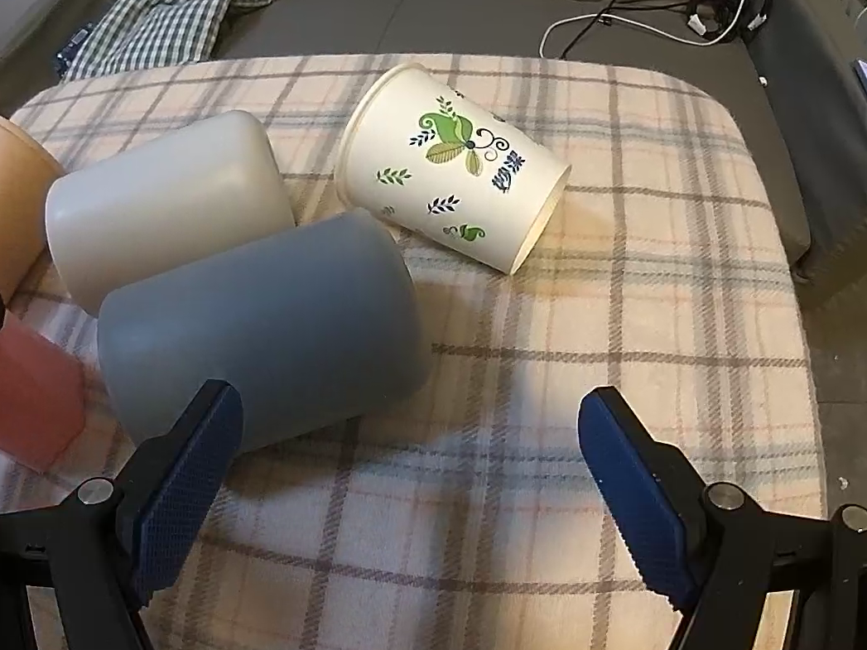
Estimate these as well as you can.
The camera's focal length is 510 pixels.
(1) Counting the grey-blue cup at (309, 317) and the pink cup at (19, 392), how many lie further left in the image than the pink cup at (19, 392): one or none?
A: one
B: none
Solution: B
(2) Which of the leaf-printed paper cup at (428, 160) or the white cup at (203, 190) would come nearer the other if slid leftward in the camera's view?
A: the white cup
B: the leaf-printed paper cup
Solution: B
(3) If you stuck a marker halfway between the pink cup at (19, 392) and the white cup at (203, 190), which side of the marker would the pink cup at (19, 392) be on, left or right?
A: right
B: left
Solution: B
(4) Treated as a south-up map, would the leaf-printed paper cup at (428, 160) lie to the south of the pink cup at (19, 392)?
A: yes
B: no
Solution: A
